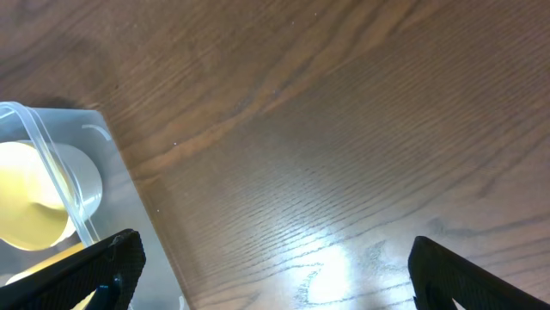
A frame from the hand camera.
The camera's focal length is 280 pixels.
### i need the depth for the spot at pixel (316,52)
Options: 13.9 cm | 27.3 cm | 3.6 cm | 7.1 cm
27.3 cm

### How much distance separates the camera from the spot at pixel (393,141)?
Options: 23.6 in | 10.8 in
10.8 in

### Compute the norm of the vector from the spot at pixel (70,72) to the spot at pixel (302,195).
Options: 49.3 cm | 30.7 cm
30.7 cm

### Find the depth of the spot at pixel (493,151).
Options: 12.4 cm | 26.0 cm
26.0 cm

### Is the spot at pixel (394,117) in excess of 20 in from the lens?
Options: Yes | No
No

